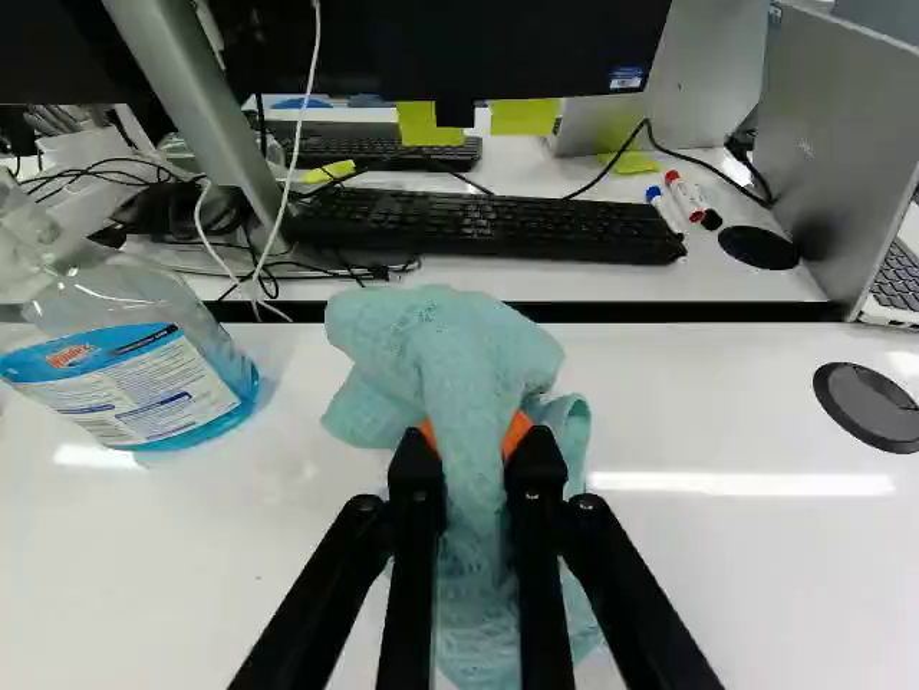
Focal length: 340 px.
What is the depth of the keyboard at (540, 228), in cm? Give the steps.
Real span ~ 43.9 cm
Opposite edges: (297, 216), (679, 235)
Apparent span = sqrt((679 - 297)**2 + (235 - 216)**2) = 382 px
Distance from the camera = focal length * real span / apparent span = 340 * 43.9 / 382 = 39.1 cm
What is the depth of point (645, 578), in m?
0.098
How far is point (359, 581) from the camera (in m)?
0.115
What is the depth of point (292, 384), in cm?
30.3
